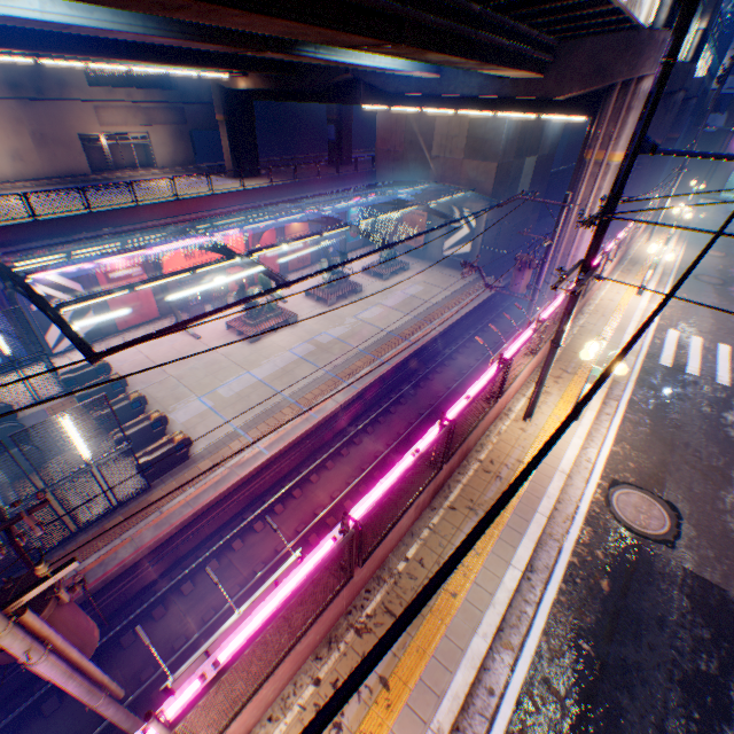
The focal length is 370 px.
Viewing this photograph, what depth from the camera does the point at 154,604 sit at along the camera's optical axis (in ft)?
39.8

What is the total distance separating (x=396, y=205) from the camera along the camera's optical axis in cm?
2627

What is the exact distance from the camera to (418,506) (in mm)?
6832

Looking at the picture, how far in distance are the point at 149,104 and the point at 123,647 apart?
4550 centimetres

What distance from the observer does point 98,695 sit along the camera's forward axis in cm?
527

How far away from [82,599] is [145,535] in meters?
2.26

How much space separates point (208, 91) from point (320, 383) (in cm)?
4000

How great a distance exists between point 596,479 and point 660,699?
3950mm

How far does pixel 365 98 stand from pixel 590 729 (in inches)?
1177

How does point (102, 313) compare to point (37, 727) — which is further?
point (102, 313)

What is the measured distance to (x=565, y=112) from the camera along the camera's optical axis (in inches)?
708

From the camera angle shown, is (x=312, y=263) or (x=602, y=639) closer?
(x=602, y=639)

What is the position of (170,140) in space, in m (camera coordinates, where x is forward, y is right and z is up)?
(39.38, -21.10, 24.30)

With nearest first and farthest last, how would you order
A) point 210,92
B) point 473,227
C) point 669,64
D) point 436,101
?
point 669,64
point 436,101
point 473,227
point 210,92

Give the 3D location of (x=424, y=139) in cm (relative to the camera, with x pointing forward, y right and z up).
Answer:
(3162, 499, 1962)

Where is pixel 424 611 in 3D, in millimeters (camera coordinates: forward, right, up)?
(5910, 933, -3943)

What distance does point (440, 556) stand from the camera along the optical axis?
21.8 feet

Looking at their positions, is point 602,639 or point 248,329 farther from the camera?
point 248,329

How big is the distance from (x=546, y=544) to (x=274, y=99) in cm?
3464

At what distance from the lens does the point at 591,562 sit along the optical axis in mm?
6863

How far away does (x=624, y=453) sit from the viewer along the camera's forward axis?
9.09 meters

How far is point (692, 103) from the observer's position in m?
33.2

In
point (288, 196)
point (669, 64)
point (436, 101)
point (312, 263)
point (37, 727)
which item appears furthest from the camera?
point (312, 263)
